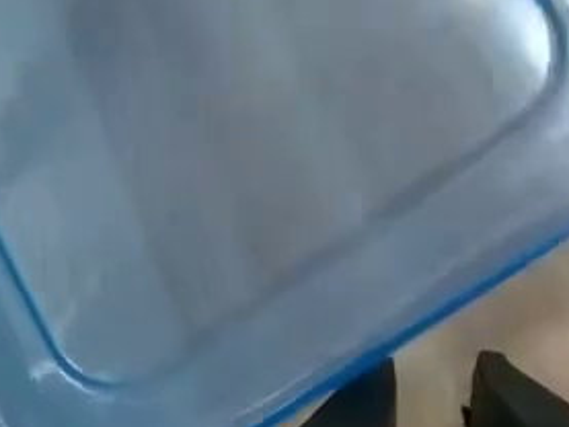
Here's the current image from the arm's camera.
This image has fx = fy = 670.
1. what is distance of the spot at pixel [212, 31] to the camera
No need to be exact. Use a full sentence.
The distance from the camera to the spot at pixel [212, 31] is 0.15 m.
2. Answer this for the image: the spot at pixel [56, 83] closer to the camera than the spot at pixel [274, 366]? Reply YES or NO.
NO
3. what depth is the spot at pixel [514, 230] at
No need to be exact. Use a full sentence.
The image puts the spot at pixel [514, 230] at a depth of 0.12 m.
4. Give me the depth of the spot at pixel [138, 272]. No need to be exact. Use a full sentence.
The range from the camera to the spot at pixel [138, 272] is 0.13 m.
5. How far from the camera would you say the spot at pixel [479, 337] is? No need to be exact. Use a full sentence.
The camera is separated from the spot at pixel [479, 337] by 0.12 m.
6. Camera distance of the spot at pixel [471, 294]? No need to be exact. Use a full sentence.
The distance from the camera to the spot at pixel [471, 294] comes out to 0.11 m.
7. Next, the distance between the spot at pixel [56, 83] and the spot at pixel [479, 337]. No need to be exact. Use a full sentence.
distance from the spot at pixel [56, 83] to the spot at pixel [479, 337] is roughly 0.10 m
